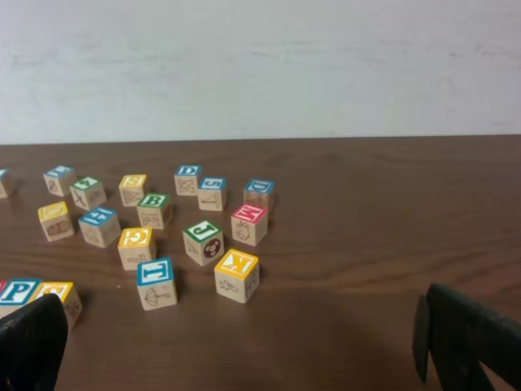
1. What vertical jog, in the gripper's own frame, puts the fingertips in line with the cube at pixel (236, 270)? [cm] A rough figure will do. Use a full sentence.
The up/down move of the end effector in its own frame that lines it up with the cube at pixel (236, 270) is 11cm down.
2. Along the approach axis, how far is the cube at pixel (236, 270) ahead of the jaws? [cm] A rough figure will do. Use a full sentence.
The remaining forward travel before the fingers are even with the cube at pixel (236, 270) is 17cm.
